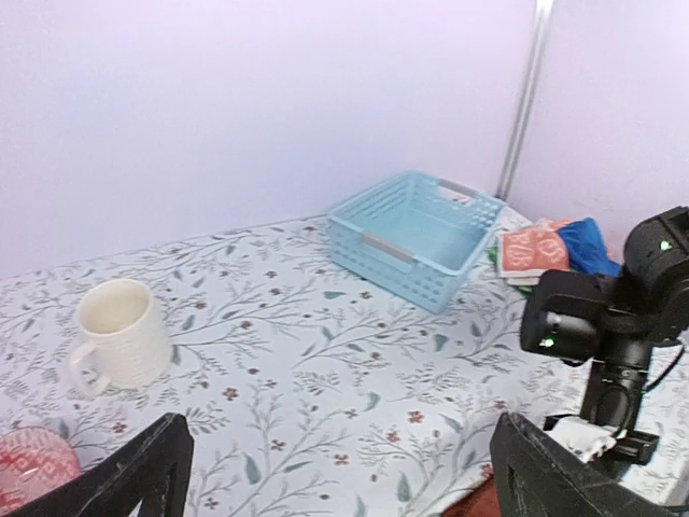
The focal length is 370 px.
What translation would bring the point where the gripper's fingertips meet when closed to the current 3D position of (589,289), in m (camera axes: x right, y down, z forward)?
(0.191, -0.024, 0.144)

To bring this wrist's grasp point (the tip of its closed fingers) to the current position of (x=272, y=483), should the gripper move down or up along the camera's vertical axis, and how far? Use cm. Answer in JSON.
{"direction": "down", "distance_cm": 15.5}

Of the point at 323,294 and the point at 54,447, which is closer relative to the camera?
the point at 54,447

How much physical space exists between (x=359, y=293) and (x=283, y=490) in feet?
0.969

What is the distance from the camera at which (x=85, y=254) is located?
513 mm

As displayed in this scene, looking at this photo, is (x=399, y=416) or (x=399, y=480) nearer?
(x=399, y=480)

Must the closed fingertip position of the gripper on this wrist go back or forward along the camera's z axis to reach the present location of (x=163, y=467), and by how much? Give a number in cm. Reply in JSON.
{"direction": "back", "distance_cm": 1.8}

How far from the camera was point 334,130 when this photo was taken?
24.18 inches

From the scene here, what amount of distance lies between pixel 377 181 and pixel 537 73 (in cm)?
48.5

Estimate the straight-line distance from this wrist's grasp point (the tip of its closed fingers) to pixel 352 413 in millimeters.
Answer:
286

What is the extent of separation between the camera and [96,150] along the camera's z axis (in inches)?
17.47

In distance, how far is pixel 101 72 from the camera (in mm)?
392

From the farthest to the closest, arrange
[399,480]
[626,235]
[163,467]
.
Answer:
1. [626,235]
2. [399,480]
3. [163,467]

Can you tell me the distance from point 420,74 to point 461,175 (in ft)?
0.905

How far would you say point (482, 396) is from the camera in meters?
0.379

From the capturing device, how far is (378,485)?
0.290 meters

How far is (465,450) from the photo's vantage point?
322 millimetres

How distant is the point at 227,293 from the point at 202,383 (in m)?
0.154

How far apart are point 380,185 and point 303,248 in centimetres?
17.2

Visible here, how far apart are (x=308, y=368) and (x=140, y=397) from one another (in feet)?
0.634

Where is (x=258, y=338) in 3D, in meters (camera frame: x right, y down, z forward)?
(-0.100, 0.104, 0.430)

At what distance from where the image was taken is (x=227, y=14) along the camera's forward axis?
43.2cm

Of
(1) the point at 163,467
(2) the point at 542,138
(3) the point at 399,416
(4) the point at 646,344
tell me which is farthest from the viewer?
(2) the point at 542,138

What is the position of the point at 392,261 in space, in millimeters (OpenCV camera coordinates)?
(68, 11, 489)

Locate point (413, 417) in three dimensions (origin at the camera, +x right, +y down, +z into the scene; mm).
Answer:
(76, 173, 355)

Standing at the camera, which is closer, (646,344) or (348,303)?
(646,344)

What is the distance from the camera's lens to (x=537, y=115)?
75.6 centimetres
